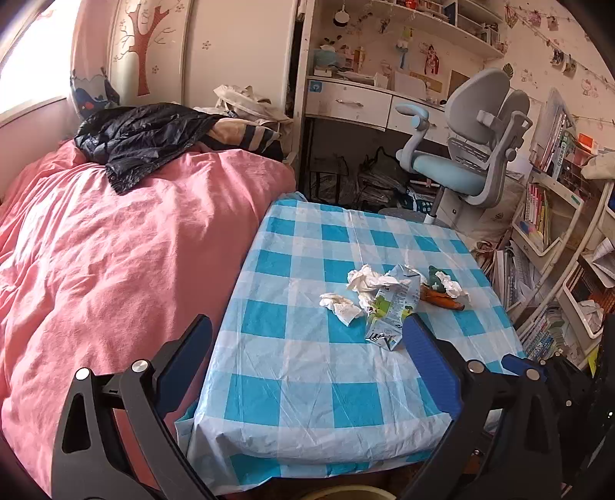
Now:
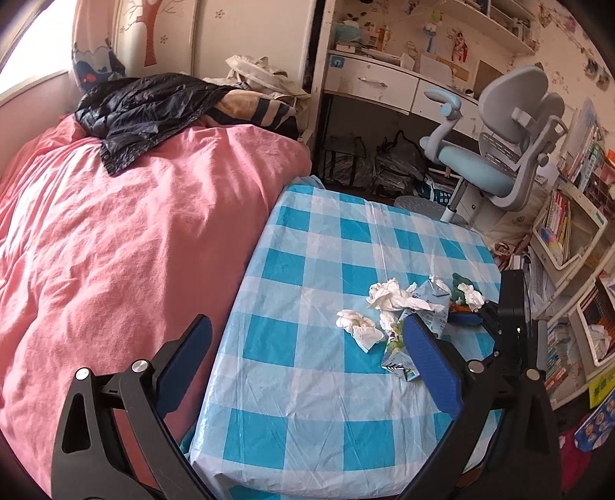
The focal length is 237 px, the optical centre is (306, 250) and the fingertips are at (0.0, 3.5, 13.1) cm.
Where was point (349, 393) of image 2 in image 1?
[334, 359]
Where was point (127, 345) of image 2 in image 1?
[142, 322]
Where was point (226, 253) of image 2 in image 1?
[225, 254]
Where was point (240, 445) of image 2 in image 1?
[240, 406]
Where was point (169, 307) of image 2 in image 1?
[178, 293]
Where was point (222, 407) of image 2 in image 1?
[223, 373]
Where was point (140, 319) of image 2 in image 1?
[154, 302]
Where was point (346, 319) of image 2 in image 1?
[327, 298]
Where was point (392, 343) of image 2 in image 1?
[371, 315]
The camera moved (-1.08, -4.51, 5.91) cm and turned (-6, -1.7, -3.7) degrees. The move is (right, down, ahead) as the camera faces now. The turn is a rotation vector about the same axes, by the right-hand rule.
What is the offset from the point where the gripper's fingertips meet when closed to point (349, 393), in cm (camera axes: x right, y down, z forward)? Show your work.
Same point in image 1: (334, 359)
Lens distortion: too large to triangulate
Depth by eye ≈ 21.2 cm
Right of the camera ≈ 4.5 cm
Down from the camera ≈ 14.9 cm
From the fingertips = (right, down, depth) − fingertips = (4.5, 14.9, 21.2) − (0.0, 3.5, 13.1) = (4.5, 11.4, 8.1) cm
Would the fingertips close on that exact spot? no
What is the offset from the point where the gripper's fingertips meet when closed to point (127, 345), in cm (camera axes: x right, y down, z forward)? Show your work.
Same point in image 1: (142, 322)
Lens distortion: too large to triangulate
Depth by eye ≈ 16.9 cm
Right of the camera ≈ -17.5 cm
Down from the camera ≈ 9.3 cm
From the fingertips = (right, down, depth) − fingertips = (-17.5, 9.3, 16.9) − (0.0, 3.5, 13.1) = (-17.5, 5.8, 3.8) cm
Would the fingertips close on that exact spot? no
